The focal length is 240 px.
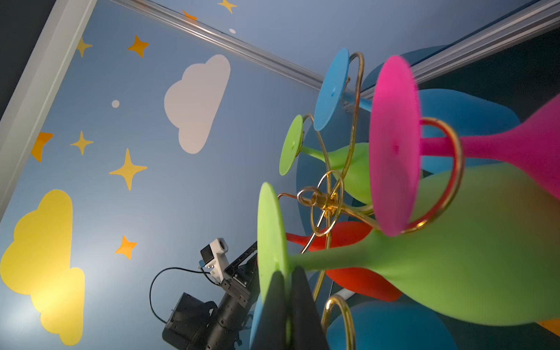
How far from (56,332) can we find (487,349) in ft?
3.207

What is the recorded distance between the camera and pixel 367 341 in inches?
8.70

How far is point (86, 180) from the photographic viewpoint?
2.304ft

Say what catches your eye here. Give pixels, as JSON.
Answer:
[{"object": "empty gold curl", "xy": [338, 312]}, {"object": "lime-green wine glass", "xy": [493, 251]}]

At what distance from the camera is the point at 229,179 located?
78.7 centimetres

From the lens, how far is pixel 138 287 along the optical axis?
29.58 inches

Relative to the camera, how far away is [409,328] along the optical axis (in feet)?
0.757

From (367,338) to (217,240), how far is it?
0.369 m

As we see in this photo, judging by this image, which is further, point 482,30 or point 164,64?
point 164,64

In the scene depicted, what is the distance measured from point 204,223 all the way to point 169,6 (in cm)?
62.6

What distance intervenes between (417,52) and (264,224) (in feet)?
1.887

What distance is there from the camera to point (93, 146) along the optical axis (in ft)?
2.298

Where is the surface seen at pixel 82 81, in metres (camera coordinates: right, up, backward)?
(-0.578, 0.259, -0.681)

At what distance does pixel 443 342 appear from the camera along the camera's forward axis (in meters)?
0.231

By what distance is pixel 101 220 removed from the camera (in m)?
0.718

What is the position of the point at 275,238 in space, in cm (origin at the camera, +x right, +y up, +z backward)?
(-0.2, -2.4, -10.5)

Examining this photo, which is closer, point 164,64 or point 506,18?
point 506,18

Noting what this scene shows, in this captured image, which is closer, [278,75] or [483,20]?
[483,20]
